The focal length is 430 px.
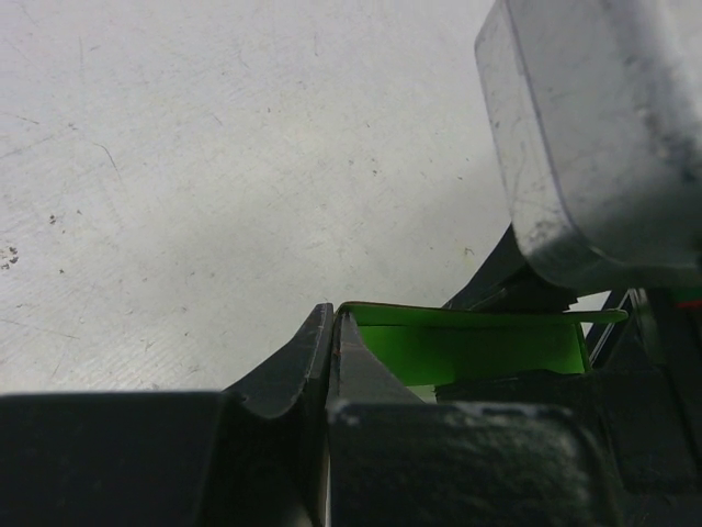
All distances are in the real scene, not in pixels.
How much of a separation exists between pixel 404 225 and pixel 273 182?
0.295 feet

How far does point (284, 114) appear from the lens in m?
0.289

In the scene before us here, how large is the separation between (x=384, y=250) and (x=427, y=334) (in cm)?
11.5

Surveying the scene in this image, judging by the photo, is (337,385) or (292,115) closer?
(337,385)

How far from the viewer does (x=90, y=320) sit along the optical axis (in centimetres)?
20.4

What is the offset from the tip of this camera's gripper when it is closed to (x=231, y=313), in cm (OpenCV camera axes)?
(-5.7, 0.7, 7.9)

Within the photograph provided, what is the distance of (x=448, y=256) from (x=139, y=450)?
0.275 m

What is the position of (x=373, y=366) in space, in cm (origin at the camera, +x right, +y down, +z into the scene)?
(0.5, 2.1, 9.2)

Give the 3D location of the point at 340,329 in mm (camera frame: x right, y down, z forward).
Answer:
(-2, 17, 118)

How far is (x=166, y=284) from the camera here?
22.2cm

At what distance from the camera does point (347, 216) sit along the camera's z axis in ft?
0.907

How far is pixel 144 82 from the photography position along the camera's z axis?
262mm

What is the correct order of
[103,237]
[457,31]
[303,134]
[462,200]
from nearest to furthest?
[103,237] → [303,134] → [462,200] → [457,31]

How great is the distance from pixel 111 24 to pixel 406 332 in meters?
0.268

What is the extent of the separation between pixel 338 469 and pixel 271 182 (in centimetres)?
25.0

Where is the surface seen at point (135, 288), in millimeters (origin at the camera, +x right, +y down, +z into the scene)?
(-108, 10, 216)

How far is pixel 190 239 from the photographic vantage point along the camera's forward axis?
0.235 metres

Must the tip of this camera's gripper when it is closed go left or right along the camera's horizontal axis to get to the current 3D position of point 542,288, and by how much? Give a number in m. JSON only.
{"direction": "right", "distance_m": 0.072}

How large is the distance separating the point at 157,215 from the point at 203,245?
29mm

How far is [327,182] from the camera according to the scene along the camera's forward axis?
0.281 metres

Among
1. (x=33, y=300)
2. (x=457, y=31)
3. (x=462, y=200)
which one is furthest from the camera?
(x=457, y=31)

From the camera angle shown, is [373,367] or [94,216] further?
[94,216]

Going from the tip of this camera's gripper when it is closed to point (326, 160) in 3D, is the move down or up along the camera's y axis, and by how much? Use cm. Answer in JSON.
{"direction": "up", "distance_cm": 8.9}

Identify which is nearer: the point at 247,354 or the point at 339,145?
the point at 247,354

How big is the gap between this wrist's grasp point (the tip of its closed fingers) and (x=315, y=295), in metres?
0.100

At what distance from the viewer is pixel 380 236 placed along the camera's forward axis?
11.00 inches

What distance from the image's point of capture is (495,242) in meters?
0.313
